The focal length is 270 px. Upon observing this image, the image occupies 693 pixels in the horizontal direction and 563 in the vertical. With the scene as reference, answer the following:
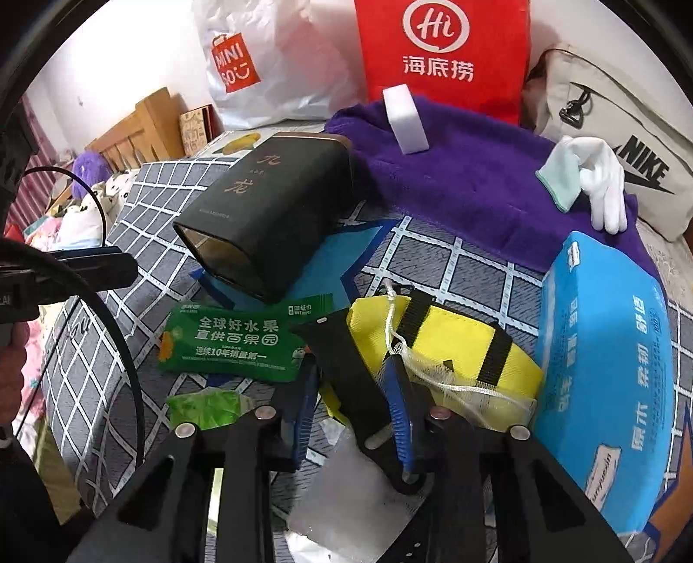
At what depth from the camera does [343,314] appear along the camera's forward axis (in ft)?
0.420

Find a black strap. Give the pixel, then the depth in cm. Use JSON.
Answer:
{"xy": [343, 368], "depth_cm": 11.2}

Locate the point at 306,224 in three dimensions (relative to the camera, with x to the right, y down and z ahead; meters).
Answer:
(-0.026, -0.037, 0.169)

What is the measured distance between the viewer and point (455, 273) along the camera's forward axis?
0.551 ft

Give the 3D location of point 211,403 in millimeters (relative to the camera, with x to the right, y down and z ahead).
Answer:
(-66, 59, 109)

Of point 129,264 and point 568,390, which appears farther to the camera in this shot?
point 129,264

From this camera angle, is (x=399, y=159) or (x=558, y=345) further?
(x=399, y=159)

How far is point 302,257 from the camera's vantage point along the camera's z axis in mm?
179

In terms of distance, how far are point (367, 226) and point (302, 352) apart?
0.350 ft

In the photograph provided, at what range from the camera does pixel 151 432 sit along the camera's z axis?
0.402ft

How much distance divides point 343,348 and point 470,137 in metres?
0.310

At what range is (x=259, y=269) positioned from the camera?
0.468 ft

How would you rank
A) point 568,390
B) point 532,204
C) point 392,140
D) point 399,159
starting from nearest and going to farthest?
point 568,390
point 532,204
point 399,159
point 392,140

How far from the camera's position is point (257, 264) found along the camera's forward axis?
140 mm

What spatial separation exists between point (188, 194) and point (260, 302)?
8.13 inches

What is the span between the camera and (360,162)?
0.194m

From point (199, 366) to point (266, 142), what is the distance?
176mm

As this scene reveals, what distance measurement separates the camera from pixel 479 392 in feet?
0.330
